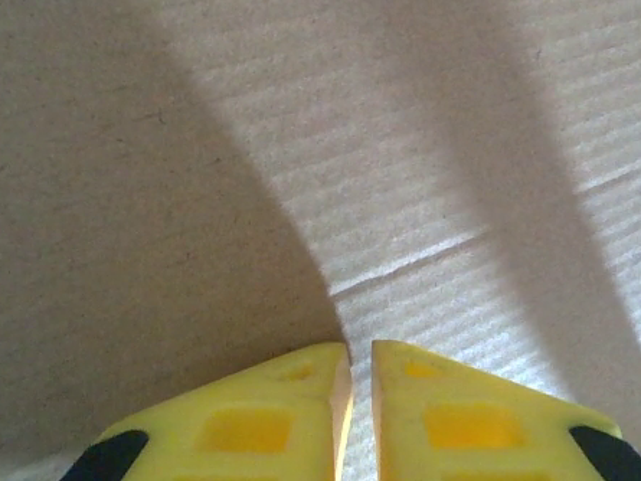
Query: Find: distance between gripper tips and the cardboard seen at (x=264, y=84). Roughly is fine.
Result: around 2 inches
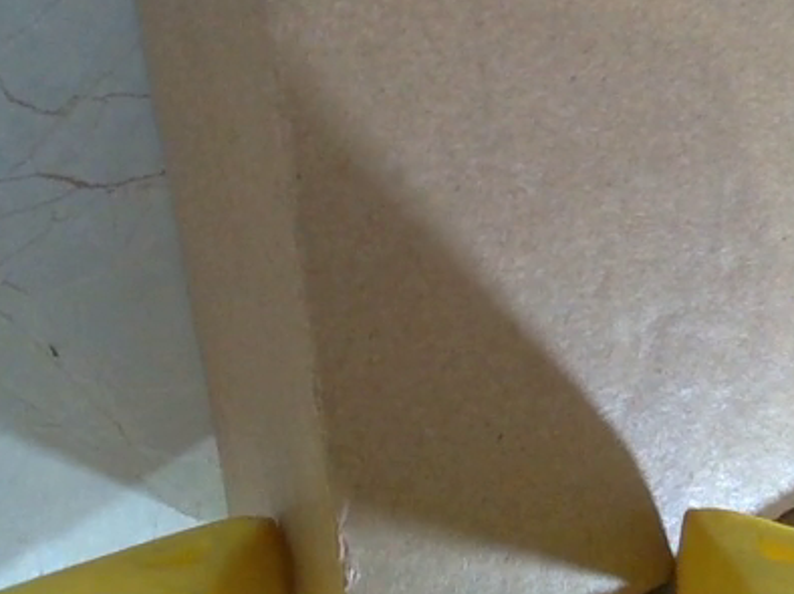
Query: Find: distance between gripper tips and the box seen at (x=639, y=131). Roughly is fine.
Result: around 2 inches
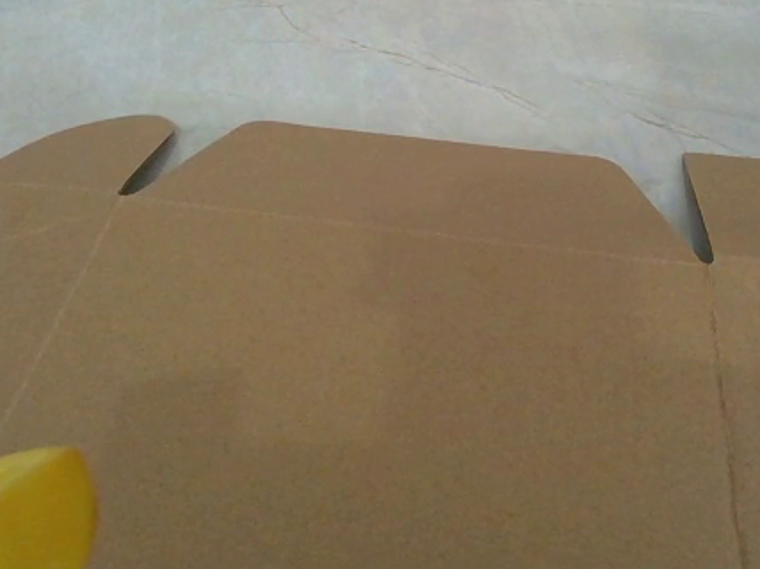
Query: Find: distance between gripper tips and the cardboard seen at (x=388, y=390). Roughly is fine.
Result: around 3 inches
